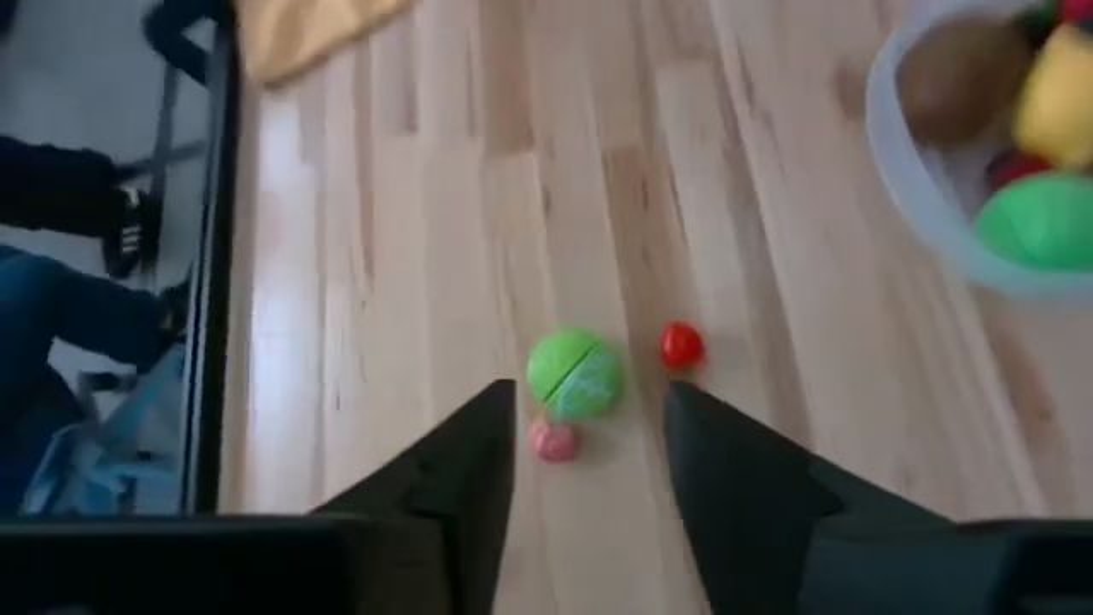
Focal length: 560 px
<question>From this photo, how wide is the red berry @ column 682, row 344 (cm)?</question>
<answer>2.2 centimetres</answer>
<question>Checking: how far is the red berry @ column 682, row 344 from my camera right now (cm)?</question>
<answer>29.4 centimetres</answer>
